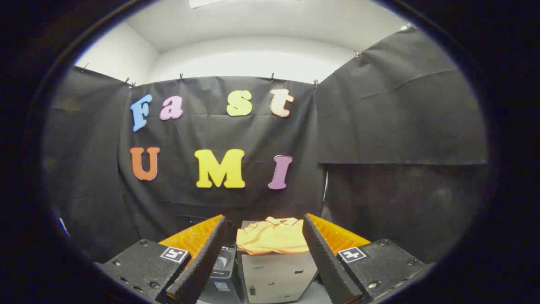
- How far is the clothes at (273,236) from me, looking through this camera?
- 0.56 metres
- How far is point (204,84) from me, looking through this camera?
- 1.00 metres
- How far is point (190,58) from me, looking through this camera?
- 0.96 metres
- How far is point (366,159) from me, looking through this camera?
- 0.68 metres
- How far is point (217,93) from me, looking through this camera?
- 1.04 metres
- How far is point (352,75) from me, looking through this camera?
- 0.75 metres
